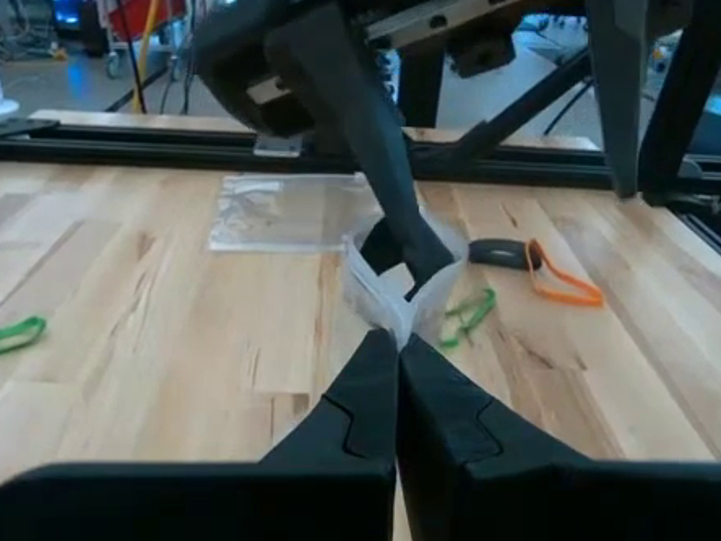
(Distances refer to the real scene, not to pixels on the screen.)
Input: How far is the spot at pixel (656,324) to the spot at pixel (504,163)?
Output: Approx. 267 millimetres
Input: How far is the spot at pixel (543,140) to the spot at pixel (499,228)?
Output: Approx. 248 millimetres
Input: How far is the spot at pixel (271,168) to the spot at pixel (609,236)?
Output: Approx. 350 millimetres
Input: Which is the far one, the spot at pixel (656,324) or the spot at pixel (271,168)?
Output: The spot at pixel (271,168)
